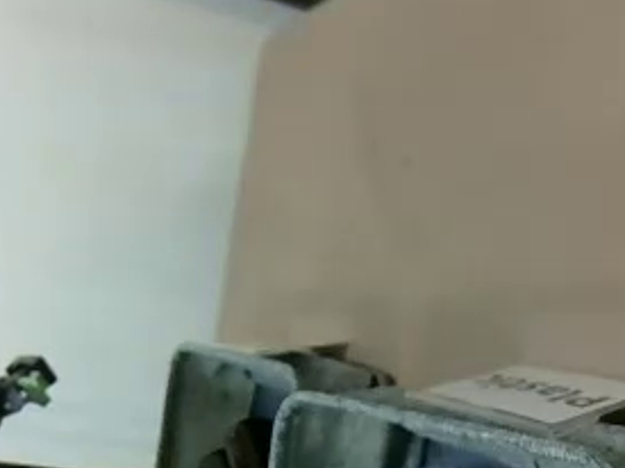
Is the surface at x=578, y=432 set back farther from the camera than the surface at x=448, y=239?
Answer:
no
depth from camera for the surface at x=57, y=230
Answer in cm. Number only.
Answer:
136.1
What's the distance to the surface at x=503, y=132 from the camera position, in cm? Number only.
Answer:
54.4
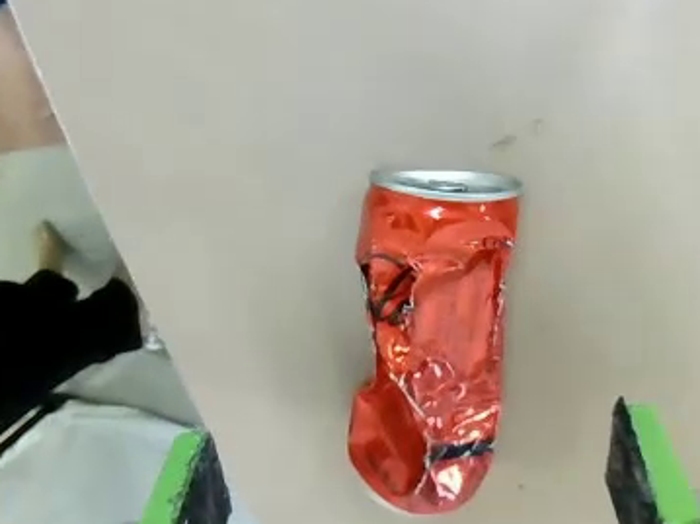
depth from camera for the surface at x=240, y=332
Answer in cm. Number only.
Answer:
30.0
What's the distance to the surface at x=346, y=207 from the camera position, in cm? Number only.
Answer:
27.1
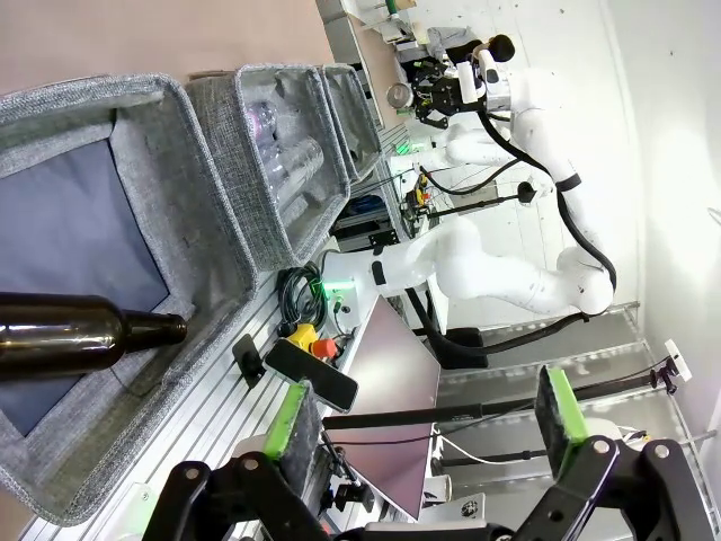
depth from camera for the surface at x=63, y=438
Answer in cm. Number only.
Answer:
21.9
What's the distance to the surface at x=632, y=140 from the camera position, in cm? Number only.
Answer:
276.2
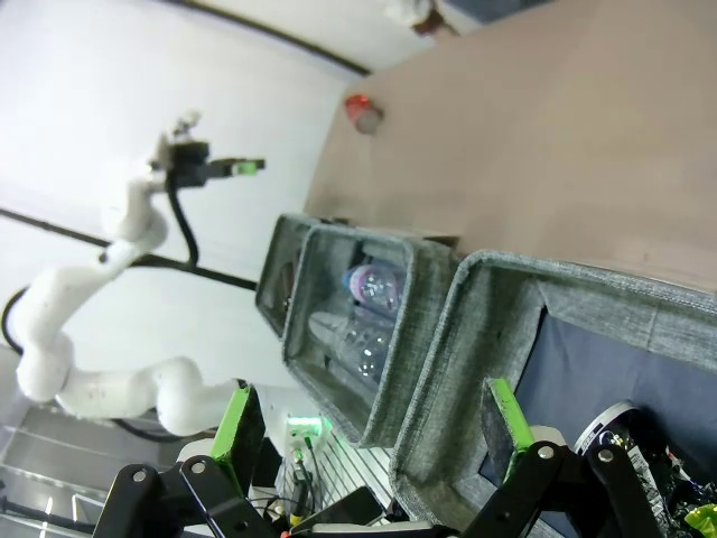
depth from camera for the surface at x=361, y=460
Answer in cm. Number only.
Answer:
77.3
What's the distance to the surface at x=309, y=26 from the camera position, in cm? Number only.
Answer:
145.2
